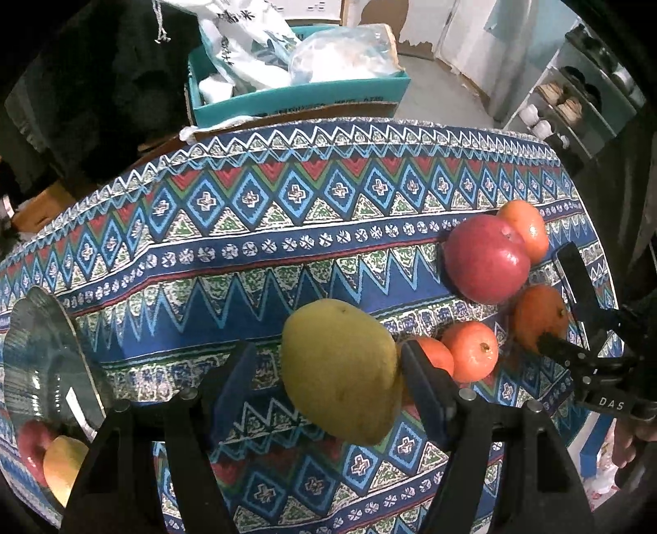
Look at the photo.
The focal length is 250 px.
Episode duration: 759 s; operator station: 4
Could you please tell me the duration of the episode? 759 s
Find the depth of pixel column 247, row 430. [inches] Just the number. 5.0
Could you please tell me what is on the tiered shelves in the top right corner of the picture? Several pairs of shoes are on the shelves.
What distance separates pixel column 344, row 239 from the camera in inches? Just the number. 7.5
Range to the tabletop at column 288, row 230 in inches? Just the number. 7.1
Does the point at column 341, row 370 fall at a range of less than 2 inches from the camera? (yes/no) no
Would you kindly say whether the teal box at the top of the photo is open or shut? Open, with plastic bags inside
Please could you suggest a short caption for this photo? Robot grippers over fruit on a patterned tablecloth
